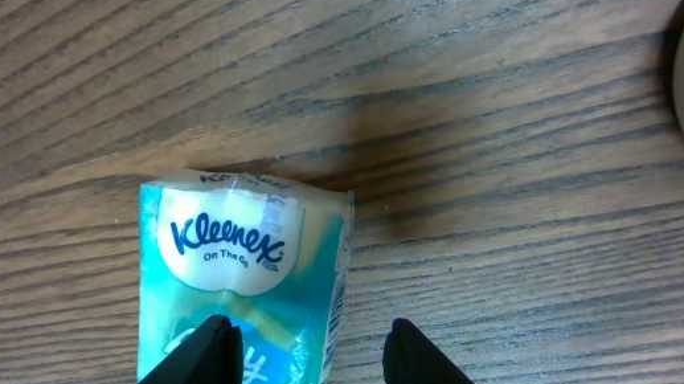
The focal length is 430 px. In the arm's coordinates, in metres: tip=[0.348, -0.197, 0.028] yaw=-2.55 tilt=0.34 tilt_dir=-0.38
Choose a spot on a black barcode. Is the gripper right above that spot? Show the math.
Black barcode: pixel (342, 280)
Going straight down, the gripper lands at: (306, 328)
Offset right in the picture ≈ 0.006 m
Offset up in the picture ≈ 0.008 m
Picture right, in the arm's axes = (cos(yaw), sin(yaw)) = (cos(-2.55), sin(-2.55)) = (-0.830, -0.558)
Picture up, in the arm's axes = (-sin(yaw), cos(yaw)) = (0.558, -0.830)
Move = offset right * picture right + offset up * picture up = 0.006 * (-0.830, -0.558) + 0.008 * (0.558, -0.830) = (-0.001, -0.010) m
Goal = tip + move = (0.348, -0.197) + (-0.001, -0.010) = (0.347, -0.207) m
Distance to move = sqrt((-0.001)^2 + (-0.010)^2) = 0.010 m
Lined up (within 0.02 m)? 0.010 < 0.02, so yes
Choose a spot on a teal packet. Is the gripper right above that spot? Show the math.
Teal packet: pixel (245, 233)
Going straight down, the gripper lands at: (306, 328)
Offset right in the picture ≈ -0.014 m
Offset up in the picture ≈ 0.022 m
Picture right, in the arm's axes = (cos(yaw), sin(yaw)) = (cos(-2.55), sin(-2.55)) = (-0.830, -0.558)
Picture up, in the arm's axes = (-sin(yaw), cos(yaw)) = (0.558, -0.830)
Move = offset right * picture right + offset up * picture up = -0.014 * (-0.830, -0.558) + 0.022 * (0.558, -0.830) = (0.024, -0.010) m
Goal = tip + move = (0.348, -0.197) + (0.024, -0.010) = (0.372, -0.207) m
Distance to move = sqrt(0.024^2 + (-0.010)^2) = 0.026 m
Lined up (within 0.02 m)? 0.026 >= 0.02, so no
